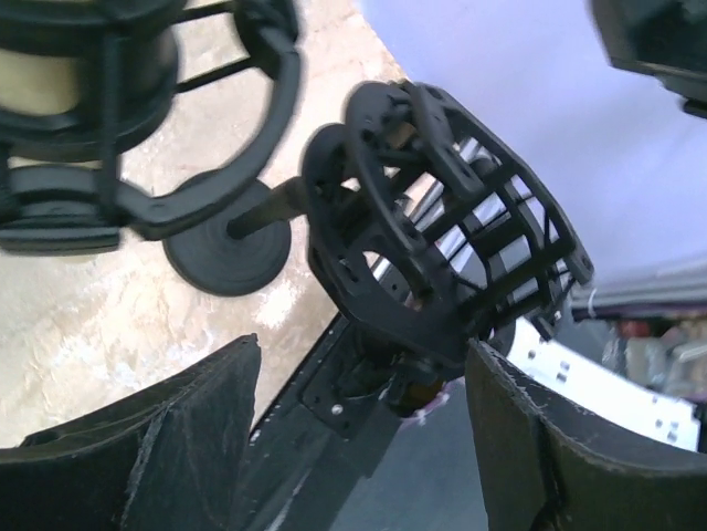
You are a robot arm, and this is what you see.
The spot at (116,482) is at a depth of 6.9 centimetres.
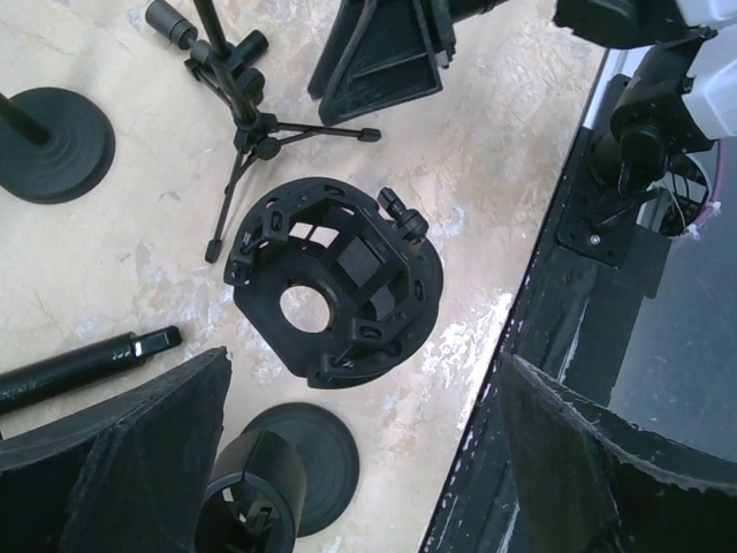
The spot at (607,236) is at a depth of 46.8 centimetres.
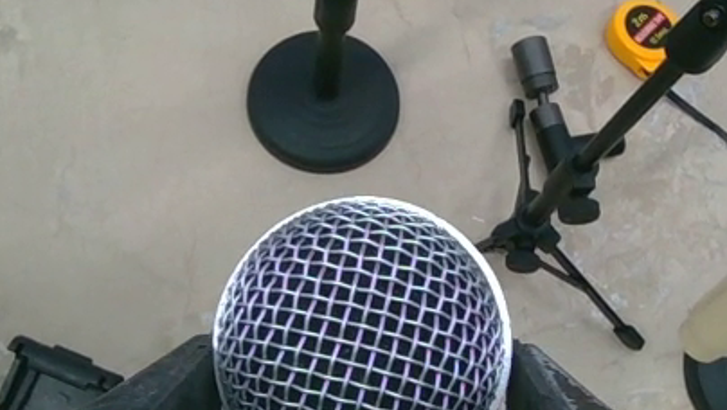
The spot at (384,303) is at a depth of 12.2 centimetres.
